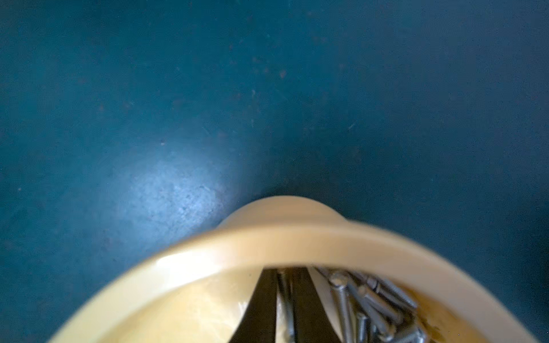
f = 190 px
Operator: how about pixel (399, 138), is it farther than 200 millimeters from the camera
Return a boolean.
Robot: False
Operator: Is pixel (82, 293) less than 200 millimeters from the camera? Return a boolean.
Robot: True
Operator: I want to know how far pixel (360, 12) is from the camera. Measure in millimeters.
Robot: Depth: 90 millimeters.
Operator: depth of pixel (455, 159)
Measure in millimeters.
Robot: The depth is 96 millimeters.
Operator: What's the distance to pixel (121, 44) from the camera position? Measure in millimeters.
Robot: The camera is 90 millimeters from pixel (121, 44).
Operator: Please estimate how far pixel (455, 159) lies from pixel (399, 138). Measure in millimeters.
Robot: ~30 millimeters
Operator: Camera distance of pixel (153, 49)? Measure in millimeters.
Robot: 90 millimeters, roughly.
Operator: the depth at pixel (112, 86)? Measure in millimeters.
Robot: Roughly 91 millimeters.
